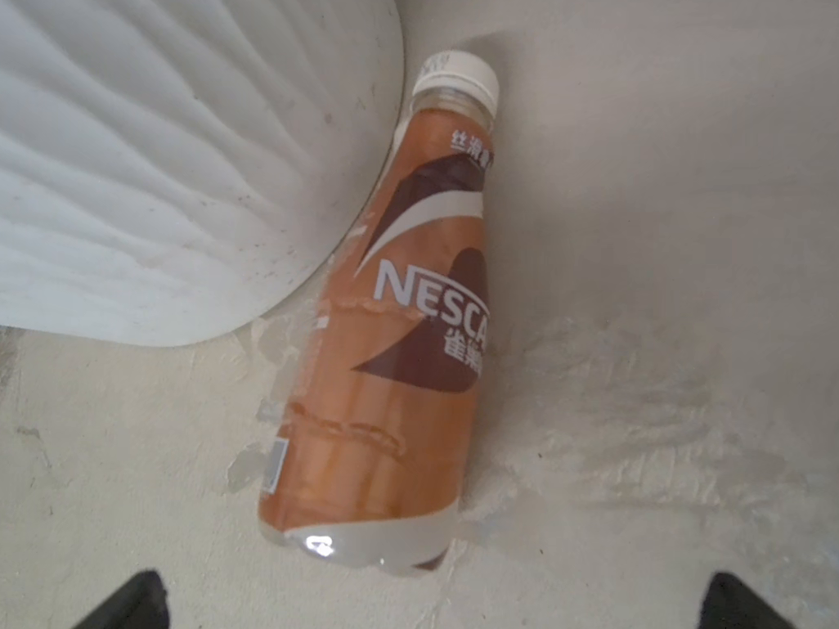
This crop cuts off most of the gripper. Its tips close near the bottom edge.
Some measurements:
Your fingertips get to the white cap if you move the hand one centimetre to the right, seven centimetres up and fifteen centimetres forward.
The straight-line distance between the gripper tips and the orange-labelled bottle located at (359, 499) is five centimetres.
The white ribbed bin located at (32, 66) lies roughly twelve centimetres from the fingertips.
